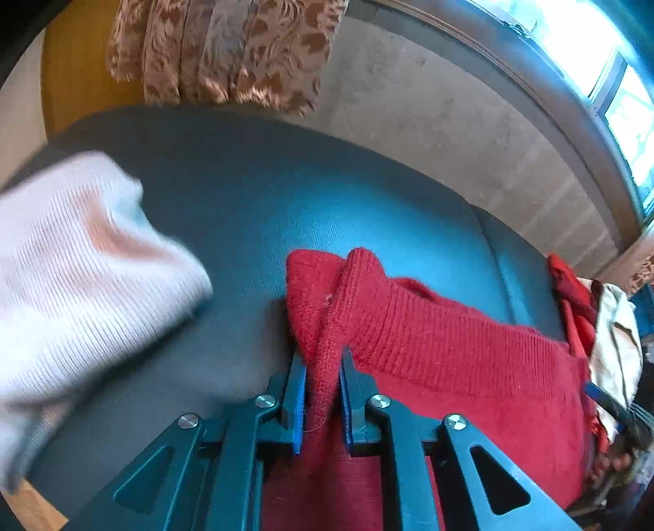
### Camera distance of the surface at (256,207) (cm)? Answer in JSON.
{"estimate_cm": 23.0}

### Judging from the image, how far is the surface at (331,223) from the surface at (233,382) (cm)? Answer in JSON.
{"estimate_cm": 17.5}

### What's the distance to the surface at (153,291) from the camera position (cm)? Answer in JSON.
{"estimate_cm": 12.1}

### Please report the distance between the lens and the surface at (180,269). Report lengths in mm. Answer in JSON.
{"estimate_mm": 134}

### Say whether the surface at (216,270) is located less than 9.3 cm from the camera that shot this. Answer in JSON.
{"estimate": false}

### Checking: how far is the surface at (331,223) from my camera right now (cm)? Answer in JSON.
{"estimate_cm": 25.0}

